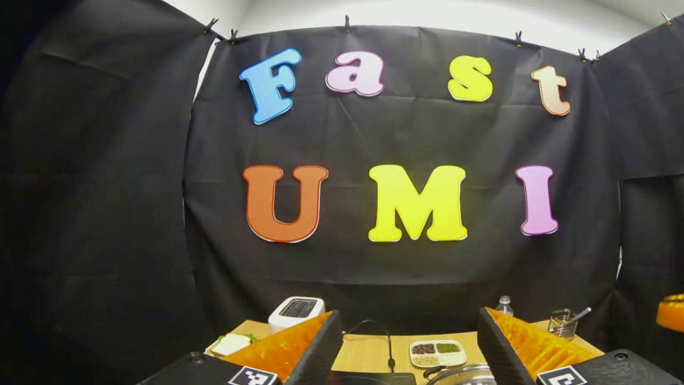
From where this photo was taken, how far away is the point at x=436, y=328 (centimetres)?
The camera is 78.8 centimetres from the point at x=436, y=328.

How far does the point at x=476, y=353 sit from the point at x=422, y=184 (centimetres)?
approx 63.5 centimetres

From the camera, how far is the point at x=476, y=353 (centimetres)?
Somewhere near 55.2 centimetres.

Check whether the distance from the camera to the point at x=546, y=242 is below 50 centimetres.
no

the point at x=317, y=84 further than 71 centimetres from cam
yes

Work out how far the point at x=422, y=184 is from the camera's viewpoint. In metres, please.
Roughly 0.889 metres from the viewpoint.

